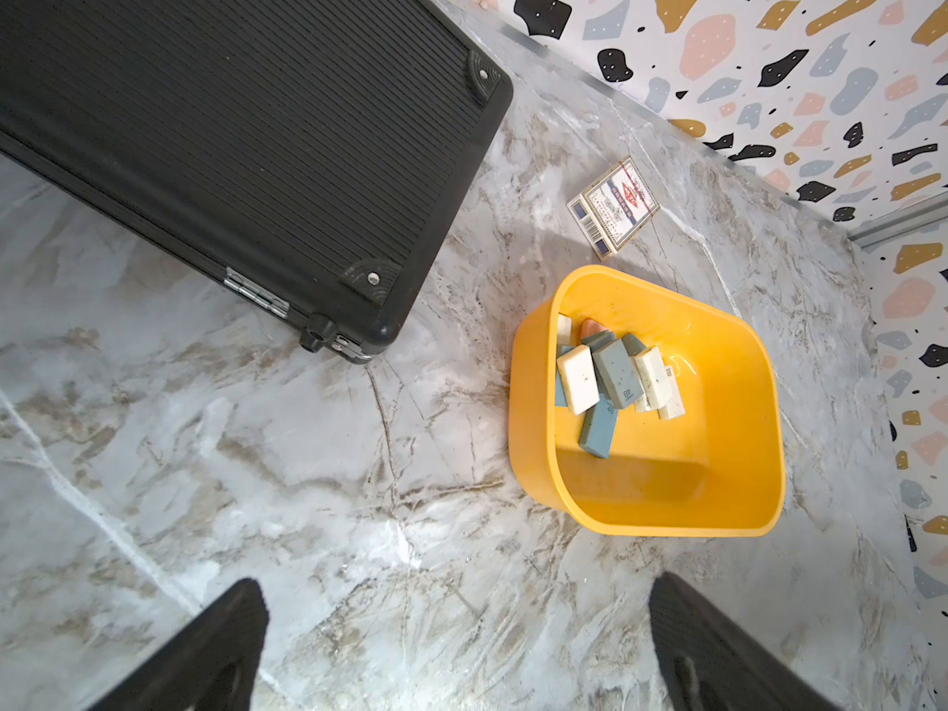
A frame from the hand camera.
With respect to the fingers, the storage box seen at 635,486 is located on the right.
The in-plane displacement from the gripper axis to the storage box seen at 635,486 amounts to 15 centimeters to the right and 14 centimeters down.
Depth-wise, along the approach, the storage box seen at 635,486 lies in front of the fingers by 20 centimeters.
